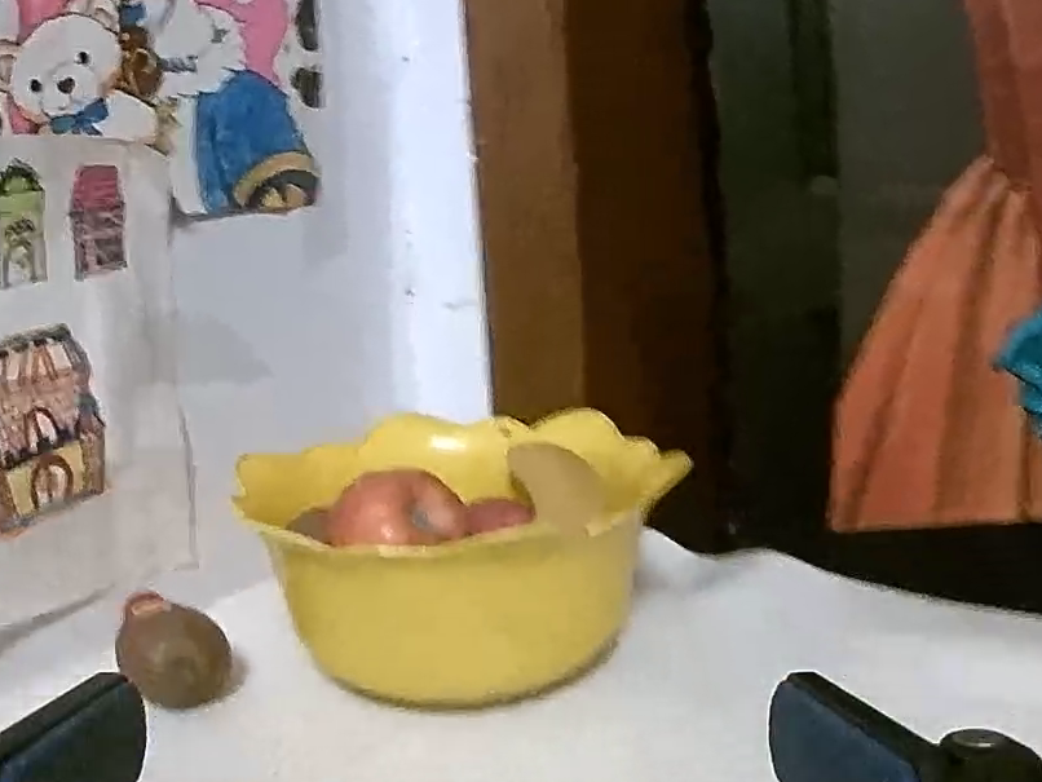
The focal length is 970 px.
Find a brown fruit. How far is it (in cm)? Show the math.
Position in the image: (170, 652)
Endpoints: (118, 634), (230, 680)
Size in the image = sqrt((230 - 118)^2 + (680 - 634)^2) = 121 px
Real size ≈ 5.9 cm
Depth = focal length * real size / size in the image = 970 * 5.9 / 121 = 47.3 cm
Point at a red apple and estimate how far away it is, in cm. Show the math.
Position in the image: (392, 506)
Endpoints: (331, 507), (466, 507)
Size in the image = 466 - 331 = 135 px
Real size ≈ 6.2 cm
Depth = focal length * real size / size in the image = 970 * 6.2 / 135 = 44.5 cm
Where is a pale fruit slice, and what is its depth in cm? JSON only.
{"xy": [564, 487], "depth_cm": 50.3}
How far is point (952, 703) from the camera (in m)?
0.40
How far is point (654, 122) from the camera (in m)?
0.73
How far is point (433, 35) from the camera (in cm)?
67.6
